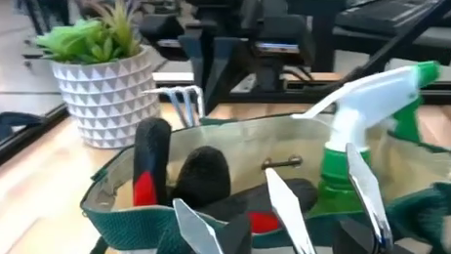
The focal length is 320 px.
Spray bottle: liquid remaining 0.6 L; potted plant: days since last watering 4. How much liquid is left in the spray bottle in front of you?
The spray bottle has 0.6 L of liquid left.
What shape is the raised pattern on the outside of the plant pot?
Small pointed triangles
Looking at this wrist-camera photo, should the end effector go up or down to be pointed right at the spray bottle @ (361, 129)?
up
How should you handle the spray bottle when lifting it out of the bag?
Keep it upright, avoid squeezing the trigger
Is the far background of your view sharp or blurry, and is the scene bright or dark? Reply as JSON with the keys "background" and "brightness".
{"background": "blurry", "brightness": "bright"}
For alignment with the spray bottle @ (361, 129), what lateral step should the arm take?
right by 49mm
